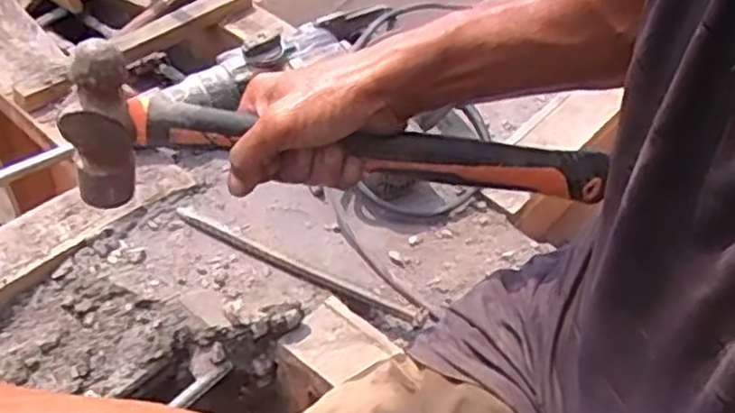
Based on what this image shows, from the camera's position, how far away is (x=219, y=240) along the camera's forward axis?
26.32 inches

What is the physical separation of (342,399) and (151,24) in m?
0.58

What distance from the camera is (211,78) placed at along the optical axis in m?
0.74

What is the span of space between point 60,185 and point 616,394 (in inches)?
22.92

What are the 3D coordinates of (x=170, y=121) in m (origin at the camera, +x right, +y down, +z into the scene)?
(-0.123, -0.053, 0.434)

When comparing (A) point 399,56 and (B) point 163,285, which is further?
(B) point 163,285

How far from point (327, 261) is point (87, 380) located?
232 mm

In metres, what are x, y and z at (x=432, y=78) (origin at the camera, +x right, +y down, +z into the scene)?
(0.041, -0.081, 0.440)

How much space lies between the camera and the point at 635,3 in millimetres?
434

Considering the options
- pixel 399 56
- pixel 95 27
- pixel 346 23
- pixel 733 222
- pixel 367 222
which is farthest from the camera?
pixel 95 27

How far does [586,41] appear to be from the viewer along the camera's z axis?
44.3 centimetres

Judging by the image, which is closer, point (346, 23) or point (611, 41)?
point (611, 41)

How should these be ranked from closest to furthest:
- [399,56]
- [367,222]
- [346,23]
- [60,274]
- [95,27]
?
1. [399,56]
2. [60,274]
3. [367,222]
4. [346,23]
5. [95,27]

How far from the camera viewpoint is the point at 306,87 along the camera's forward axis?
0.43 m

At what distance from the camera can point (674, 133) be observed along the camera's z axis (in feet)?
0.85

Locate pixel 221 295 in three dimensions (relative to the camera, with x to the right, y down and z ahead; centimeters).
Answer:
(-13.2, 8.0, 62.9)

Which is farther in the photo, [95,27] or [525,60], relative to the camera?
[95,27]

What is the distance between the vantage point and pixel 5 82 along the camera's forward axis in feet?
2.55

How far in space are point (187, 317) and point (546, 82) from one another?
0.37m

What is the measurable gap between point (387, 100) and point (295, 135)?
62 mm

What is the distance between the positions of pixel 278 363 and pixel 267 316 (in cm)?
5.4

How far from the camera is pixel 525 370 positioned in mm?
420

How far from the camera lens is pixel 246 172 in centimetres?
44.3
